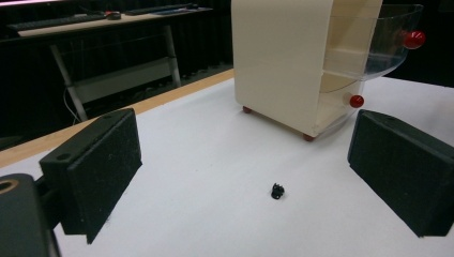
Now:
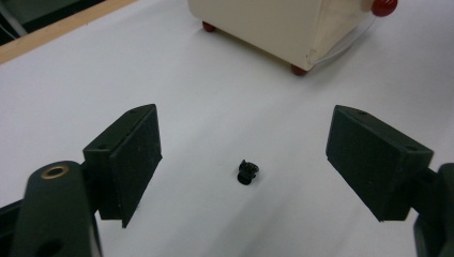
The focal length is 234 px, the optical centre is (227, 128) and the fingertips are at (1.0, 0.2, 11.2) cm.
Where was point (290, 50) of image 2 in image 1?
[302, 124]
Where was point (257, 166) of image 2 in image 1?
[283, 188]
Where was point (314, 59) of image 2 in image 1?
[318, 130]
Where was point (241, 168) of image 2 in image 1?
[274, 189]
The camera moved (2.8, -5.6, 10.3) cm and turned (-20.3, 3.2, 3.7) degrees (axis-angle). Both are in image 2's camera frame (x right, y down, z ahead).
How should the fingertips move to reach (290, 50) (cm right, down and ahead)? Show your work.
Match in image 1: (302, 124)
Lens distortion: small
Corrected for the turn = (302, 124) rotated by (20.3, -3.2, -3.7) degrees = (290, 33)
Parallax in y = 33 - 50 = -17 px
Pixels from centre = 33 - 128 = -95 px
Depth = (focal length * move down - pixels from centre * move ahead) / parallax = (234 * (-5.6) - (-95) * 10.3) / (-17) = (-1310.4 - (-978.5)) / (-17) = -331.9 / (-17) = 19.5 cm
Right of the camera = (x - centre x) * depth / focal length = (290 - 227) * 19.5 / 234 = 5.2 cm
Down from the camera = (y - centre y) * depth / focal length = (50 - 128) * 19.5 / 234 = -6.5 cm
From the fingertips = (right, down, depth) - fingertips = (5.2, -6.5, 19.5) - (1.0, 0.2, 11.2) = (4.2, -6.7, 8.3) cm
Would the fingertips close on that exact spot? no
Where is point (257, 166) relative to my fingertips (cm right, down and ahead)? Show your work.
Match in image 1: (283, 188)
Lens distortion: small
Corrected for the turn = (283, 188) rotated by (20.3, -3.2, -3.7) degrees = (269, 100)
Parallax in y = 100 - 166 = -66 px
Pixels from centre = 100 - 128 = -28 px
Depth = (focal length * move down - pixels from centre * move ahead) / parallax = (234 * (-5.6) - (-28) * 10.3) / (-66) = (-1310.4 - (-288.4)) / (-66) = -1022 / (-66) = 15.5 cm
Right of the camera = (x - centre x) * depth / focal length = (257 - 227) * 15.5 / 234 = 2.0 cm
Down from the camera = (y - centre y) * depth / focal length = (166 - 128) * 15.5 / 234 = 2.5 cm
From the fingertips = (right, down, depth) - fingertips = (2.0, 2.5, 15.5) - (1.0, 0.2, 11.2) = (1.0, 2.3, 4.3) cm
Would the fingertips close on that exact spot? no
